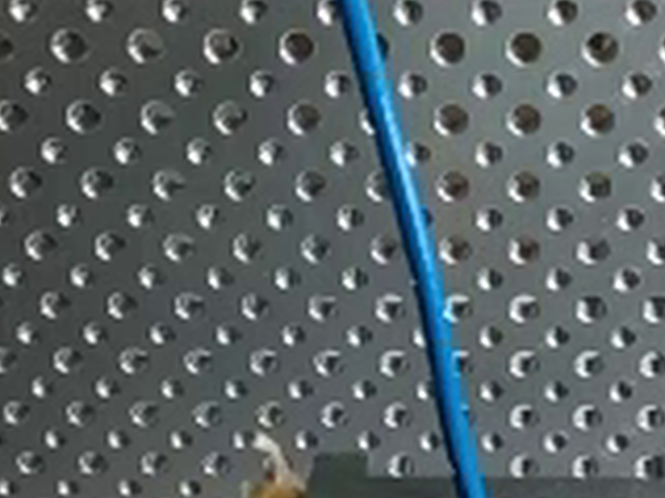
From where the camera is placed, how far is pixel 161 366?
0.388 metres

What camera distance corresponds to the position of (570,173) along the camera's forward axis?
33.8 centimetres

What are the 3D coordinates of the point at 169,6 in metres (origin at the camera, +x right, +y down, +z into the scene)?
(-0.040, -0.061, 0.333)

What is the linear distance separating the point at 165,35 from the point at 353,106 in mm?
51

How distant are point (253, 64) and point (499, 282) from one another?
91mm

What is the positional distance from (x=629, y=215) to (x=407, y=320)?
0.234ft

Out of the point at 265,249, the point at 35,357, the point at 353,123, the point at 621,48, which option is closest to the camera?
the point at 621,48

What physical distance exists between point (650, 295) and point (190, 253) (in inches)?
5.19

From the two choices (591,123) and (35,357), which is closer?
(591,123)

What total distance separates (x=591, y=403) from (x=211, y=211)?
4.94 inches

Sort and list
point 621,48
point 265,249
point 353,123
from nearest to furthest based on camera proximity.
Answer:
point 621,48
point 353,123
point 265,249

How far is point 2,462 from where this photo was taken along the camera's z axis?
1.359 feet

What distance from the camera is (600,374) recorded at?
1.202 feet

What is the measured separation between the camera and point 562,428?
0.377m

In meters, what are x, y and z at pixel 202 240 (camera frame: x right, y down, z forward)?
(-0.036, -0.002, 0.364)

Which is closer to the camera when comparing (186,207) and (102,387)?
(186,207)

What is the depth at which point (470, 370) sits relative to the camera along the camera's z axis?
1.221ft

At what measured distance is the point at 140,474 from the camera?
41.0cm

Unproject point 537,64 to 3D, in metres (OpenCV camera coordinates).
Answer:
(0.053, -0.047, 0.324)

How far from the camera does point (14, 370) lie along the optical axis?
0.396 meters

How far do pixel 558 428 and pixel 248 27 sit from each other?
0.150m

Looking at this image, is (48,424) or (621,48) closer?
(621,48)

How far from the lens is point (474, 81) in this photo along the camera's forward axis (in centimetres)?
33.0
